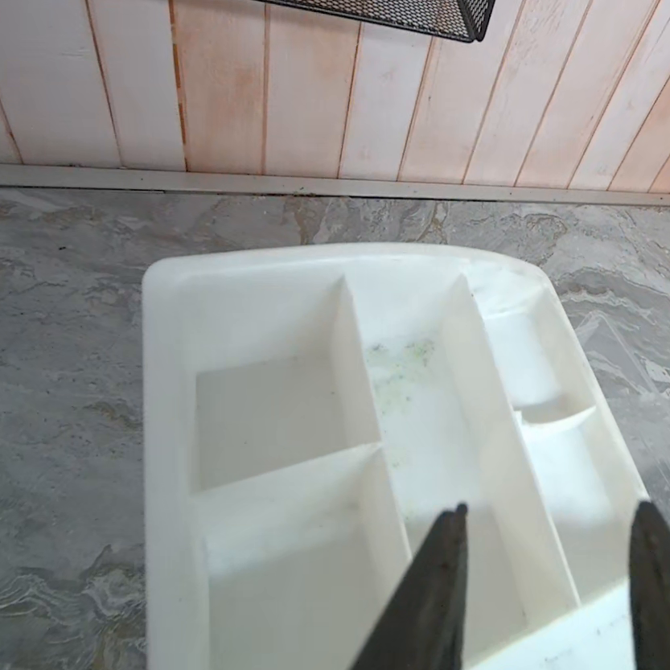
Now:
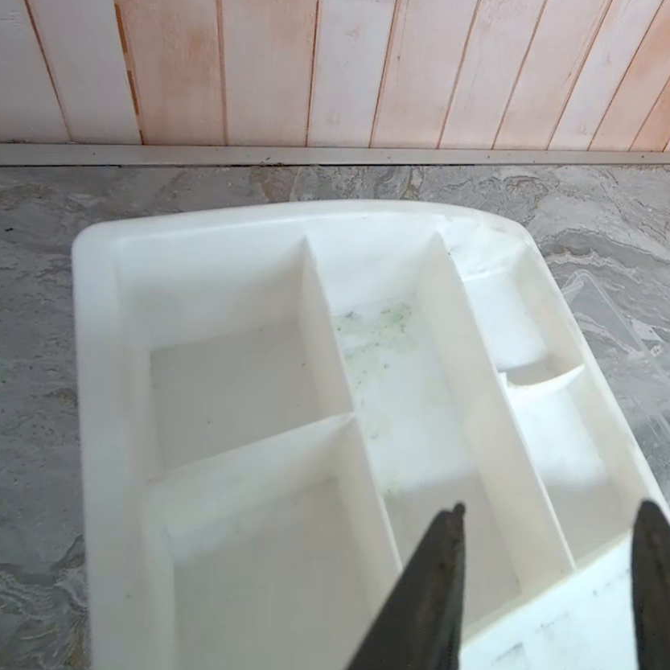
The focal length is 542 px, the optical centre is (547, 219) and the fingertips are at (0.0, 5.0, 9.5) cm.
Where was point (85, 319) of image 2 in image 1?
[150, 347]
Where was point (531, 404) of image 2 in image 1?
[543, 442]
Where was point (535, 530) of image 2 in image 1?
[543, 565]
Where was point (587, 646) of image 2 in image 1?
out of view
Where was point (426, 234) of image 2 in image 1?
[452, 276]
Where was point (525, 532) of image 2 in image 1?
[533, 566]
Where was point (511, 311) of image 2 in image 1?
[527, 350]
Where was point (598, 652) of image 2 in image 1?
out of view
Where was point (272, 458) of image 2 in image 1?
[303, 482]
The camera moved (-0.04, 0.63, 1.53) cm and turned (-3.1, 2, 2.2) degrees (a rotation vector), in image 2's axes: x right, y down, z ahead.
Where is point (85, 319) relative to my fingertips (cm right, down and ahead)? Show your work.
Same point in image 1: (150, 347)
Lens distortion: small
Corrected for the turn = (150, 347) rotated by (3.1, -2, -2.2) degrees = (130, 335)
Disparity in x = 130 - 85 = 45 px
Pixels from centre = 130 - 547 = -417 px
Depth = (focal length · move right - pixels from centre · move ahead) / disparity = (542 · (-0.04) - (-417) · 1.53) / 45 = (-21.68 - (-638.01)) / 45 = 616.33 / 45 = 13.7 cm
Right of the camera = (x - centre x) · depth / focal length = (85 - 547) · 13.7 / 542 = -11.7 cm
Down from the camera = (y - centre y) · depth / focal length = (319 - 219) · 13.7 / 542 = 2.5 cm
Offset = (right, down, depth) - fingertips = (-11.7, 2.5, 13.7) - (0.0, 5.0, 9.5) = (-11.7, -2.5, 4.2) cm
Between the fingers? no
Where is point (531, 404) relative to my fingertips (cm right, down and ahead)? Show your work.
Same point in image 1: (543, 442)
Lens distortion: small
Corrected for the turn = (543, 442) rotated by (3.1, -2, -2.2) degrees = (532, 409)
Disparity in y = 409 - 404 = 5 px, too small to triangulate
Depth by eye ≈ 23.1 cm
Right of the camera ≈ -0.7 cm
Down from the camera ≈ 7.4 cm
Offset = (right, down, depth) - fingertips = (-0.7, 7.4, 23.1) - (0.0, 5.0, 9.5) = (-0.7, 2.4, 13.6) cm
Between the fingers? no
